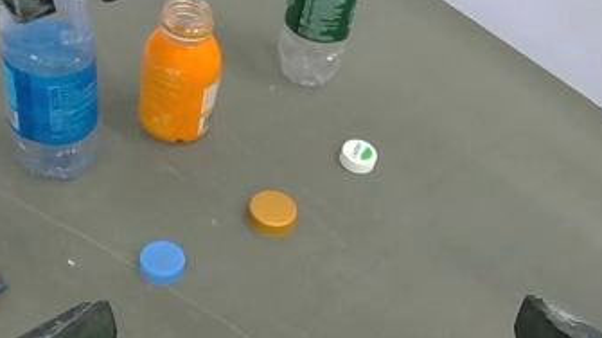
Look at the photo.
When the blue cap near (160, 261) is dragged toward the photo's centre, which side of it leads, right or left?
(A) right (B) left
(A)
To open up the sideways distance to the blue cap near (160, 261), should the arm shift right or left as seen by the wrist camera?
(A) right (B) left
(A)
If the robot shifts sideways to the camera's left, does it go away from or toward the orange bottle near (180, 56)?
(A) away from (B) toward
(B)
